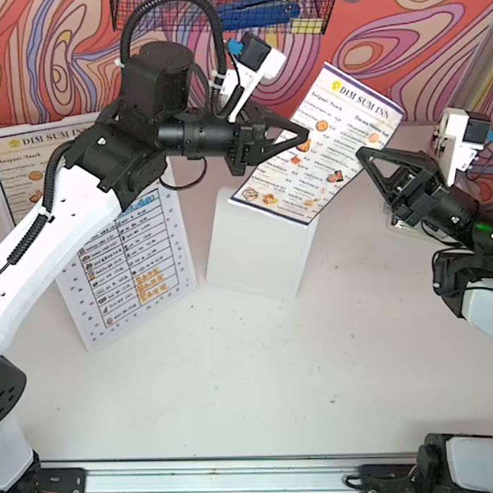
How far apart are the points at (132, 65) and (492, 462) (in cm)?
57.8
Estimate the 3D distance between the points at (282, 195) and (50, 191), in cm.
31.6
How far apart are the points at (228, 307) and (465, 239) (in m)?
0.429
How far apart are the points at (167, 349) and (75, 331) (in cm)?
17.1
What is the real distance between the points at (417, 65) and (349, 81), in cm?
64.9
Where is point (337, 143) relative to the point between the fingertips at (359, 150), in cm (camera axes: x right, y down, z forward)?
-3.4, -0.8, -1.9
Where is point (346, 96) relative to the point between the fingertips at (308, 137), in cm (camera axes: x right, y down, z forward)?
4.4, -4.9, 0.0
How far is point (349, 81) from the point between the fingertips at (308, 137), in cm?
8.1
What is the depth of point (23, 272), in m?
0.457
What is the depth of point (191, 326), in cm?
92.5
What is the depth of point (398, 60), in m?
1.133
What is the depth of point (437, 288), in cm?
66.8
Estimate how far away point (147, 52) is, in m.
0.524
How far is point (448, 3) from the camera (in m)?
1.027
